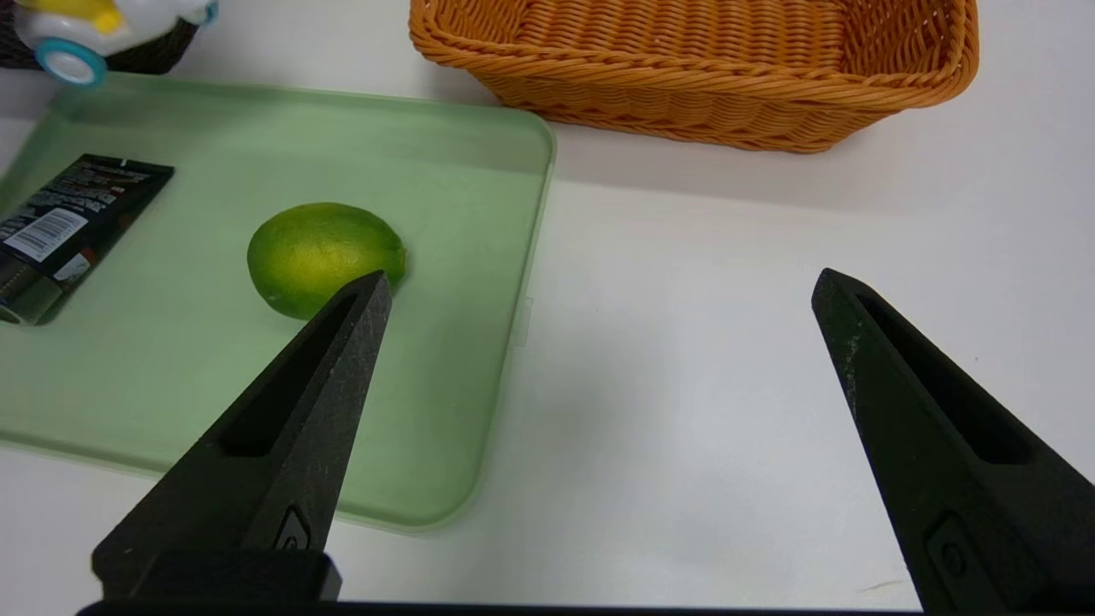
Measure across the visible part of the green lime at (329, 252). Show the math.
True span: about 7.7 cm
Opposite edges: (252, 281), (392, 229)
Span in the image = sqrt((392 - 252)^2 + (281 - 229)^2) = 149 px
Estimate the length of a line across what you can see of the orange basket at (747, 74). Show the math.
True span: about 25.3 cm
Opposite edges: (474, 76), (973, 76)
Span in the image = 973 - 474 = 499 px
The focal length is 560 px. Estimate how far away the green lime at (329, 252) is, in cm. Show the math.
Depth = focal length * true span / span in the image = 560 * 7.7 / 149 = 28.9 cm
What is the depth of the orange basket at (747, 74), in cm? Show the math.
Depth = focal length * true span / span in the image = 560 * 25.3 / 499 = 28.4 cm
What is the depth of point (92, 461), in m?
0.31
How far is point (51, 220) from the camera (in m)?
0.34
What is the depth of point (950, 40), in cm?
27.4
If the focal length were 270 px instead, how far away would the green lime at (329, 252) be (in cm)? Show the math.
Depth = focal length * true span / span in the image = 270 * 7.7 / 149 = 14.0 cm
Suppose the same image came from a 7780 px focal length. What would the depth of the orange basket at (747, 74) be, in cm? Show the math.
Depth = focal length * true span / span in the image = 7780 * 25.3 / 499 = 394.5 cm
